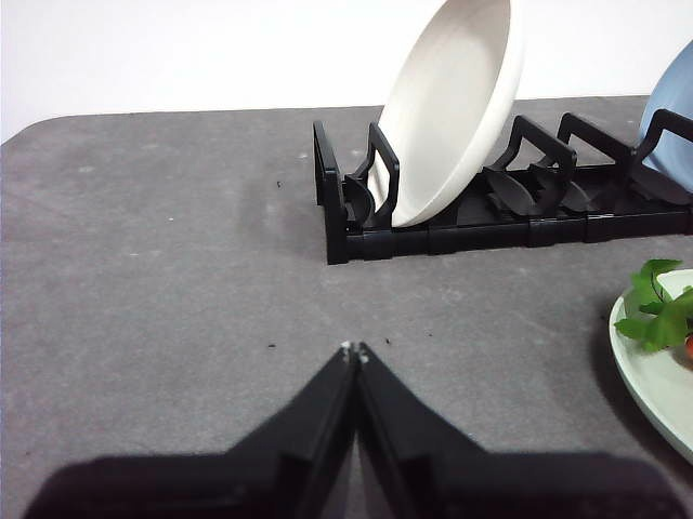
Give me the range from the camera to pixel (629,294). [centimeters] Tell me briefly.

Relative to the camera, pixel (629,294) sits at a depth of 29.5 cm.

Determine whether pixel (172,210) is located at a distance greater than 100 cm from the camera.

No.

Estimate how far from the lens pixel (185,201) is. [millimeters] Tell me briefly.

The distance between the lens and pixel (185,201) is 469 mm.

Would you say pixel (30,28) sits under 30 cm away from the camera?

No.

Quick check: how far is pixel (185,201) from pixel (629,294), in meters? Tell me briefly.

In the real scene, pixel (185,201) and pixel (629,294) are separated by 0.376 m, point to point.

